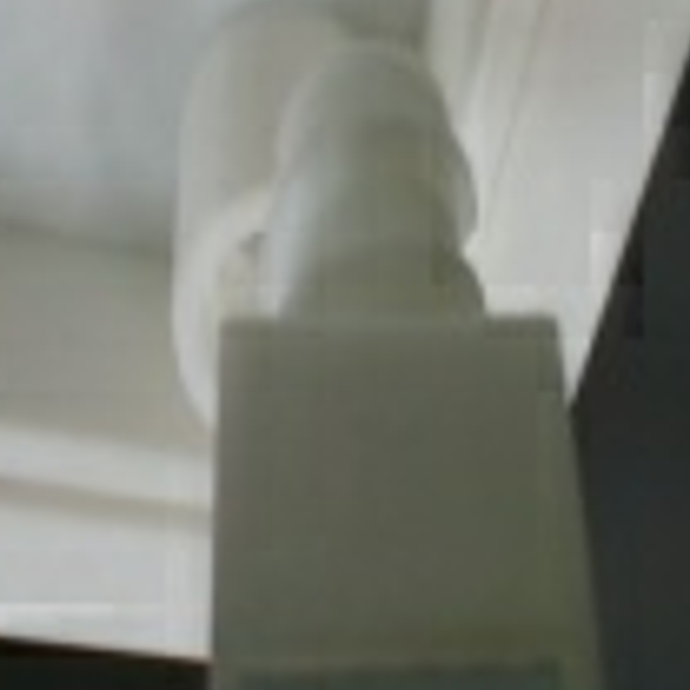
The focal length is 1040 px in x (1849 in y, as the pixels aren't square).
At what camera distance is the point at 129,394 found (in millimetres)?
169

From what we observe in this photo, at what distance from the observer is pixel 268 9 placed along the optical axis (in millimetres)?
164

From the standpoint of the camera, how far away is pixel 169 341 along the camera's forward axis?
17.5 centimetres

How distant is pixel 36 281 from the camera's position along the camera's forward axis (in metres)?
0.18

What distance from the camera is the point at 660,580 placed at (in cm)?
23.7

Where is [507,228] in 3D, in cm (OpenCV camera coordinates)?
(2.4, -0.9, 15.1)

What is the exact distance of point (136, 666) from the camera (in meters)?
0.24

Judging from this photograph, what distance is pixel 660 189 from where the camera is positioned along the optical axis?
18.8cm

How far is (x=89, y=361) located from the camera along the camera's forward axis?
17.1 centimetres

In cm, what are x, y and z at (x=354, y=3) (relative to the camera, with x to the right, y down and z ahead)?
(0.2, -3.1, 16.6)

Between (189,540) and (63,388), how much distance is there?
25 millimetres

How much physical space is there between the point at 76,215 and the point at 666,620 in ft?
0.47

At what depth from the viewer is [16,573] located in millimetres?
174

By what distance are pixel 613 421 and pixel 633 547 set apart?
0.084 feet

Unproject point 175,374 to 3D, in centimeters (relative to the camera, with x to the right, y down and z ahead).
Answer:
(-2.8, 0.3, 17.3)

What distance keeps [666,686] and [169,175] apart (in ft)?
0.48
